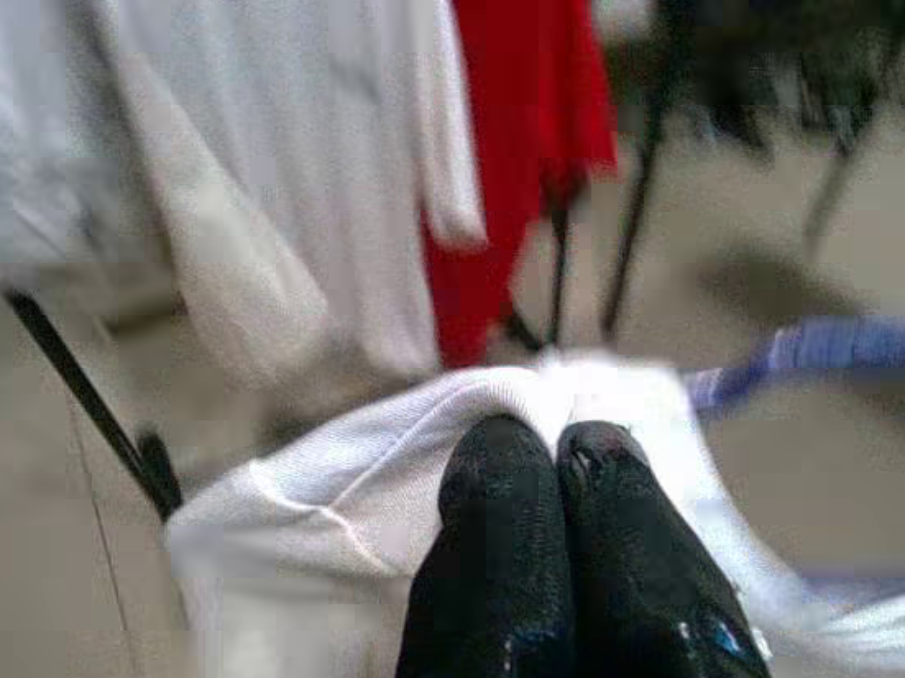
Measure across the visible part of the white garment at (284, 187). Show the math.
Real span ≈ 26.6 cm
Opposite edges: (159, 193), (477, 178)
Span in pixels = √((477 - 159)² + (193 - 178)²) = 318 px
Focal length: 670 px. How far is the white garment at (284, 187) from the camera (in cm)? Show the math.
Depth = focal length · real span / span in pixels = 670 · 26.6 / 318 = 56.0 cm
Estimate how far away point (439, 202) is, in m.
0.633
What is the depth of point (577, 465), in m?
0.081
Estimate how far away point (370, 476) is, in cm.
10.9
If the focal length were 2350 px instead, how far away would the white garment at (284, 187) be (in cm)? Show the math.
Depth = focal length · real span / span in pixels = 2350 · 26.6 / 318 = 196.6 cm
